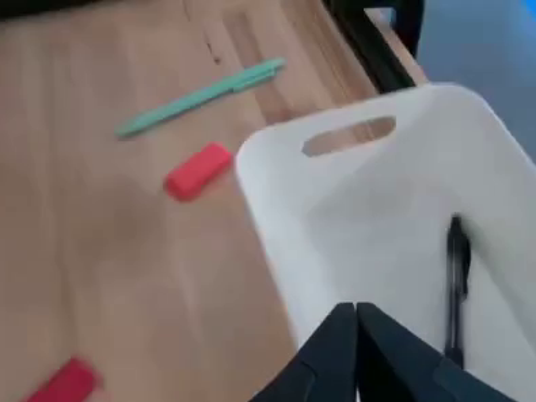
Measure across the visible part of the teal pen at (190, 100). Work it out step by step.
Real span ~ 14.4 cm
Edges: (117, 131), (284, 63)
Apparent span = sqrt((284 - 117)**2 + (131 - 63)**2) = 180 px
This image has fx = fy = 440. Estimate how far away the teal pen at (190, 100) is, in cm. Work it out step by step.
Distance = focal length * real span / apparent span = 440 * 14.4 / 180 = 35.2 cm
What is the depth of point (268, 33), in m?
0.39
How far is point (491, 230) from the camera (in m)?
0.26
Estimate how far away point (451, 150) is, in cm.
26.6
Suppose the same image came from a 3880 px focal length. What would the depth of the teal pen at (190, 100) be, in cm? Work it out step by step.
Distance = focal length * real span / apparent span = 3880 * 14.4 / 180 = 310.4 cm
